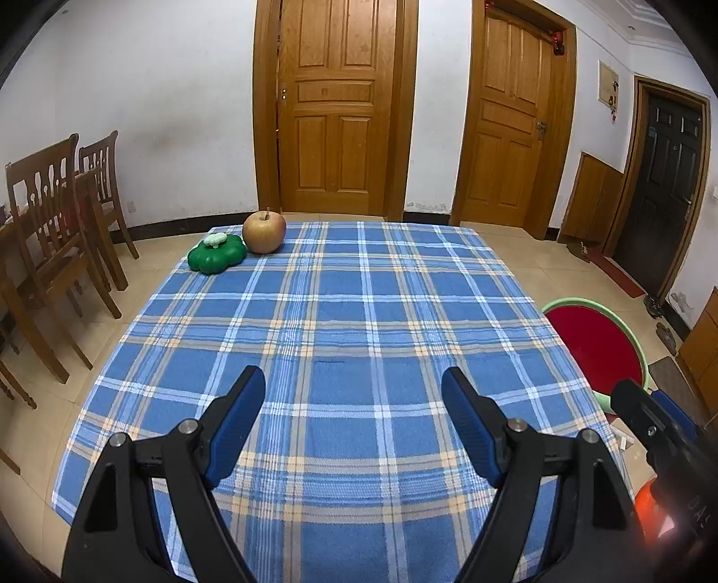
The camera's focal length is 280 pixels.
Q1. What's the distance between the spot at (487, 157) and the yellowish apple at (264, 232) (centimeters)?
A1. It comes to 205.5 cm.

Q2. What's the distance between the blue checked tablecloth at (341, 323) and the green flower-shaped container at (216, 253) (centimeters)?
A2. It comes to 22.0 cm.

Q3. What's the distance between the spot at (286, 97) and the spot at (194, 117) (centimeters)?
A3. It comes to 64.6 cm.

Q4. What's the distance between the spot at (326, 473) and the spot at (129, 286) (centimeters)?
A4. It comes to 171.4 cm.

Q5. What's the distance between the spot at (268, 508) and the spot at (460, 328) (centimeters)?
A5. It comes to 25.9 cm.

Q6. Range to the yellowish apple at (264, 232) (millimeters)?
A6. Around 385 mm.

